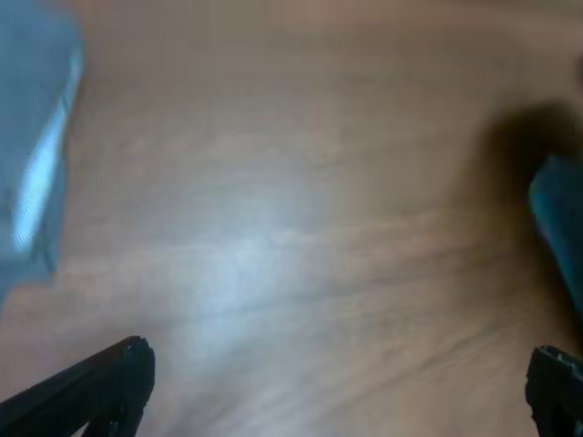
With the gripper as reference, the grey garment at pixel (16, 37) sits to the left.
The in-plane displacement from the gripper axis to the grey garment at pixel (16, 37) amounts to 289 mm left and 65 mm up.
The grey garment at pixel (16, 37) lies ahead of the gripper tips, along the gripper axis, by 310 mm.
